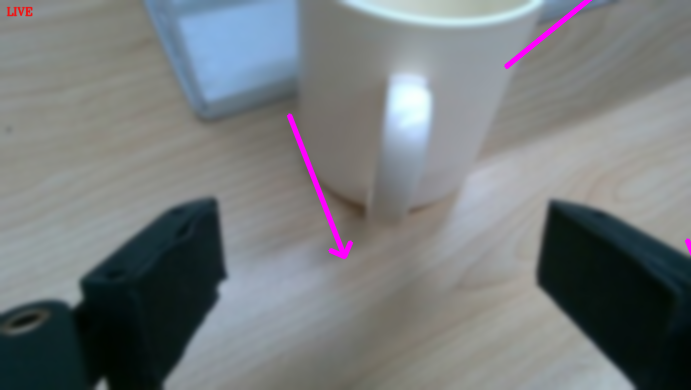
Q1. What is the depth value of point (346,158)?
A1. 0.146 m

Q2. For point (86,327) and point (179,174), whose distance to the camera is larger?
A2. Point (179,174)

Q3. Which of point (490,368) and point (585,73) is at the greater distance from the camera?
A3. Point (585,73)

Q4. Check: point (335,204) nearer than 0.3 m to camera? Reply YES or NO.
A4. YES

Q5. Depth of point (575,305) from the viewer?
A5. 0.079 m

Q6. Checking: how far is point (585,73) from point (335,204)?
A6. 0.194 m

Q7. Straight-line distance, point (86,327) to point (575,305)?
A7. 0.094 m

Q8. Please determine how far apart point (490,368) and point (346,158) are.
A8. 0.094 m

